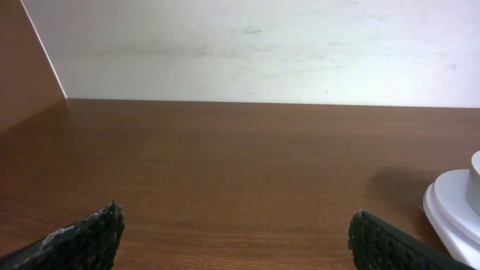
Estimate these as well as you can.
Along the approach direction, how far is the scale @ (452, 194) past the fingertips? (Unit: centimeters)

15.1cm

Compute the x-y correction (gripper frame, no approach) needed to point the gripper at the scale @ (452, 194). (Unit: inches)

right: 9.7in / down: 4.4in

